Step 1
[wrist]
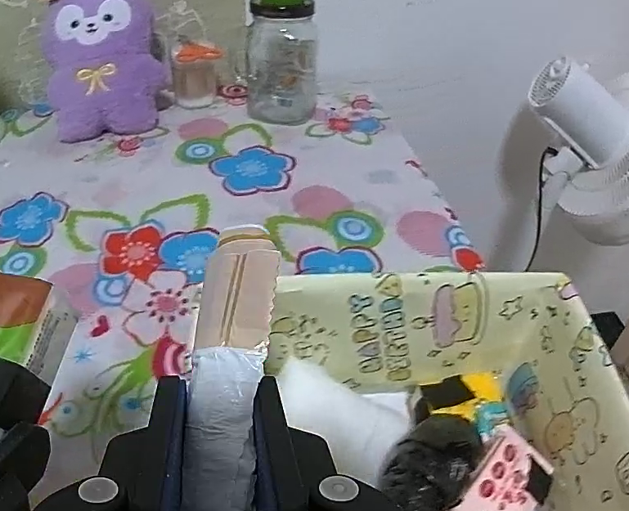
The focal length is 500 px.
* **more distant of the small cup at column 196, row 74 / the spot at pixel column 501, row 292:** The small cup at column 196, row 74
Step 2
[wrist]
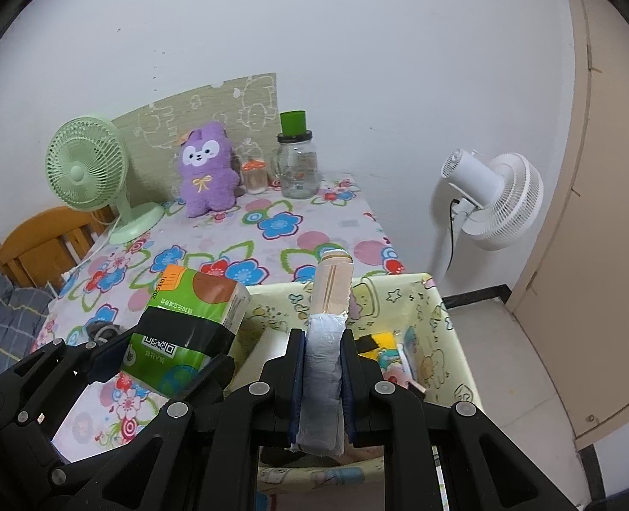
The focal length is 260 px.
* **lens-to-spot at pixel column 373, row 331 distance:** 25 cm
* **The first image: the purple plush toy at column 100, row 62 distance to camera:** 49 cm
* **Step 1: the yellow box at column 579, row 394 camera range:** 22 cm
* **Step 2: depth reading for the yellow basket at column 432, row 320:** 19 cm
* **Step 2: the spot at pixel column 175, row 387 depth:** 10 cm
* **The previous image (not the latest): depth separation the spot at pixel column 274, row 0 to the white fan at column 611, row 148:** 14 cm
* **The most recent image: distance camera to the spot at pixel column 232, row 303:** 13 cm
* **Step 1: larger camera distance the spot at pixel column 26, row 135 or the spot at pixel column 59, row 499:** The spot at pixel column 26, row 135
